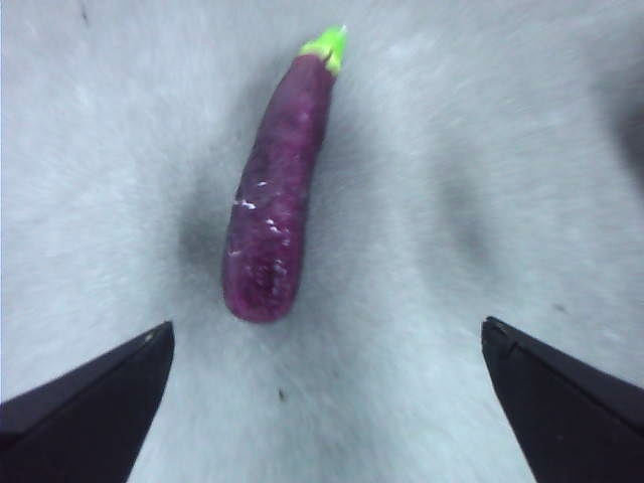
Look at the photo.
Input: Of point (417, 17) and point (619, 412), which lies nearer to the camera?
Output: Point (619, 412)
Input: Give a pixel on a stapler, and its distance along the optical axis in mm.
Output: Not in frame
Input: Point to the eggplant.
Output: (277, 196)
